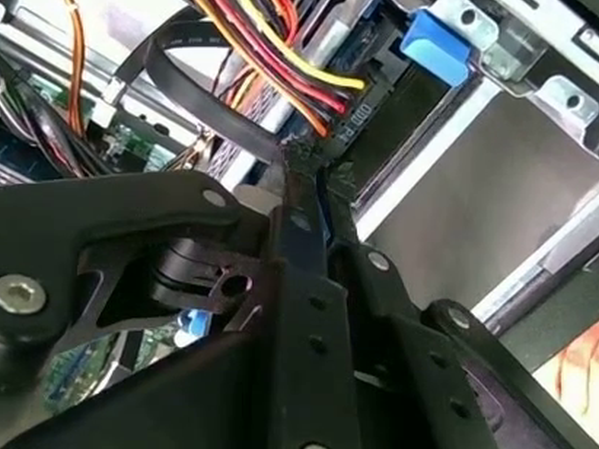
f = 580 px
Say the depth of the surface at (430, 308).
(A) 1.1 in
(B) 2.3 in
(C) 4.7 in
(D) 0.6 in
(C) 4.7 in
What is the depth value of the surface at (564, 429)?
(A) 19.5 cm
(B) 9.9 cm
(B) 9.9 cm
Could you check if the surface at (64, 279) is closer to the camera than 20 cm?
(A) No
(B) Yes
(B) Yes
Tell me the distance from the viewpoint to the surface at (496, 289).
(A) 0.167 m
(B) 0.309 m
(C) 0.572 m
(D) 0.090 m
(A) 0.167 m
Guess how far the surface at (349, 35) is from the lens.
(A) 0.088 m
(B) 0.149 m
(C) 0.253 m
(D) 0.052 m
(B) 0.149 m
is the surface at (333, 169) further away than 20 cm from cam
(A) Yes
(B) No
(B) No
